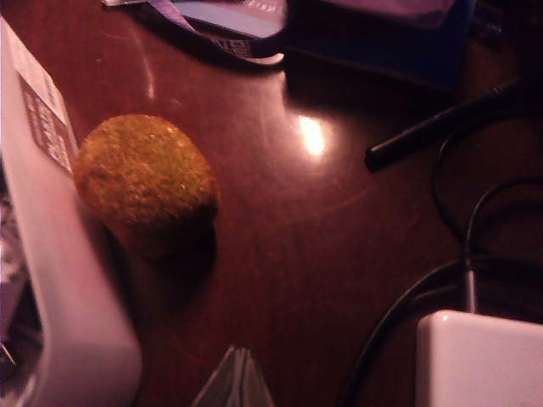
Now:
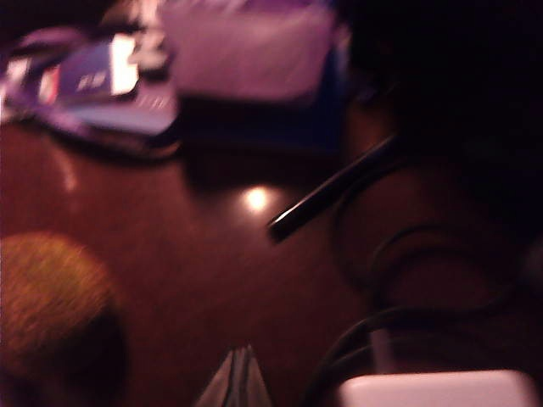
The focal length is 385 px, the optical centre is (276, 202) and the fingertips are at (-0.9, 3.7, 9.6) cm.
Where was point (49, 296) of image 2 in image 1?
[163, 175]
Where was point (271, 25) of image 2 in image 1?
out of view
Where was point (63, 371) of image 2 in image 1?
[165, 249]
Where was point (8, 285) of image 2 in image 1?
[126, 157]
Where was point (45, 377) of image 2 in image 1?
[145, 253]
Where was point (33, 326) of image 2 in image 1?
[148, 200]
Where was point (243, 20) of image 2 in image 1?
out of view
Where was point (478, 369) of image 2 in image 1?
out of view
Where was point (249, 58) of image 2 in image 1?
out of view
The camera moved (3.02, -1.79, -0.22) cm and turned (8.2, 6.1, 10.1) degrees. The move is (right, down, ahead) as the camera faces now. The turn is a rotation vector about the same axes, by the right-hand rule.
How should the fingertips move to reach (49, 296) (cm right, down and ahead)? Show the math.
In image 1: (163, 175)
Lens distortion: small
Without the rotation = (163, 175) rotated by (-8.2, -6.1, -10.1) degrees = (118, 255)
Shift in x = 118 - 49 = 69 px
Pixels from centre = 118 - 276 = -158 px
Depth = (focal length * move right - pixels from centre * move ahead) / shift = (385 * 3.02 - (-158) * (-0.22)) / 69 = (1162.7 - 34.76) / 69 = 1127.94 / 69 = 16.3 cm
Right of the camera = (x - centre x) * depth / focal length = (49 - 276) * 16.3 / 385 = -9.6 cm
Down from the camera = (y - centre y) * depth / focal length = (296 - 202) * 16.3 / 385 = 4.0 cm
From the fingertips = (right, down, depth) - fingertips = (-9.6, 4.0, 16.3) - (-0.9, 3.7, 9.6) = (-8.7, 0.3, 6.7) cm
Would the fingertips close on that exact spot? no
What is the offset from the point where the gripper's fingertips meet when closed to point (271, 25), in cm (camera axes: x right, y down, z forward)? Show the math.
In image 1: out of view, so can't triangulate
Depth by eye ~ 21.1 cm
Right of the camera = (x - centre x) * depth / focal length = (271 - 276) * 21.1 / 385 = -0.3 cm
Down from the camera = (y - centre y) * depth / focal length = (25 - 202) * 21.1 / 385 = -9.7 cm
From the fingertips = (right, down, depth) - fingertips = (-0.3, -9.7, 21.1) - (-0.9, 3.7, 9.6) = (0.6, -13.4, 11.5) cm
Would the fingertips close on that exact spot? no
